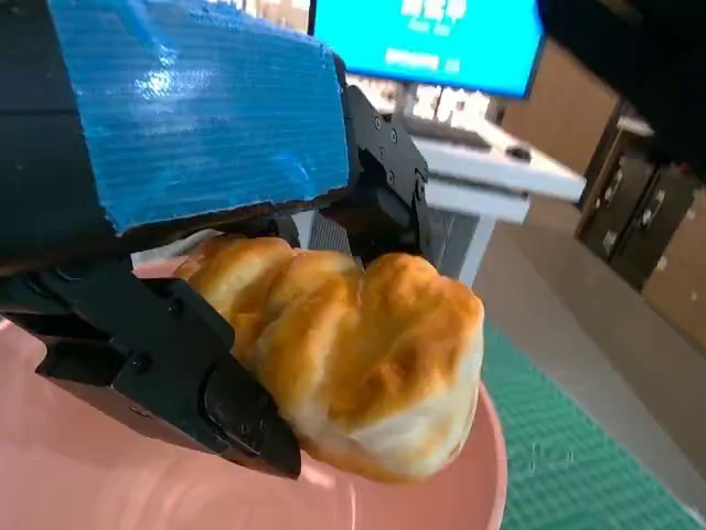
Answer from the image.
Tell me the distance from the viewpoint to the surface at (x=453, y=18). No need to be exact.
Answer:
102 cm
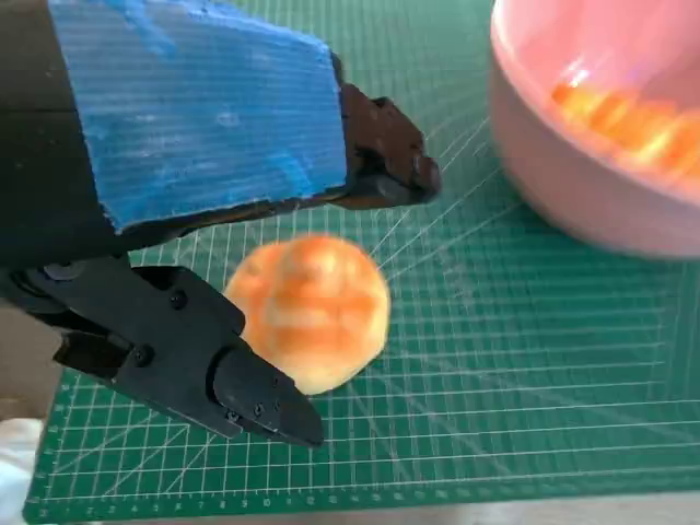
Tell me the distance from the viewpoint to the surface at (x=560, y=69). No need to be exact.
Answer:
27 cm
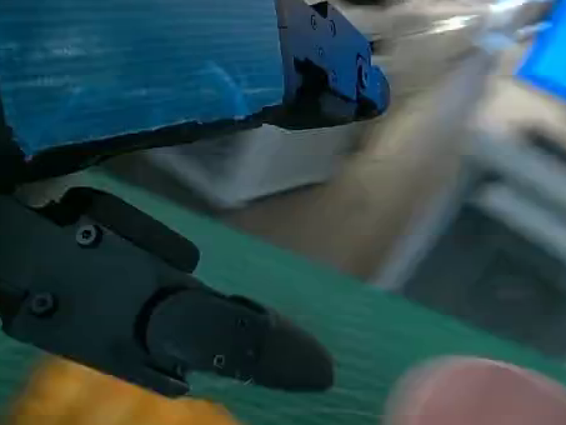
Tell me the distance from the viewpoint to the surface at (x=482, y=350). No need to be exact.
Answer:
43 cm
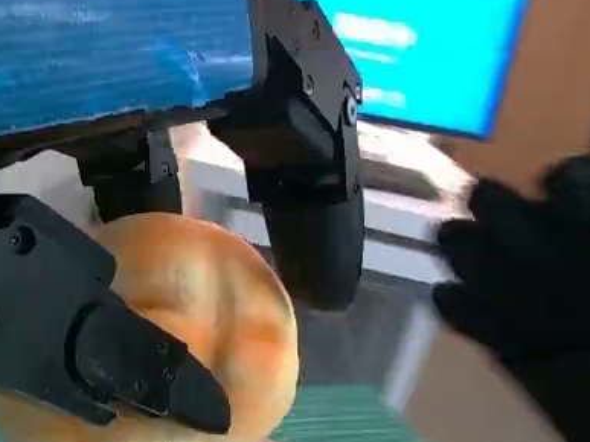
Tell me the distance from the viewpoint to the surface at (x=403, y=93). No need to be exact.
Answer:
122 cm
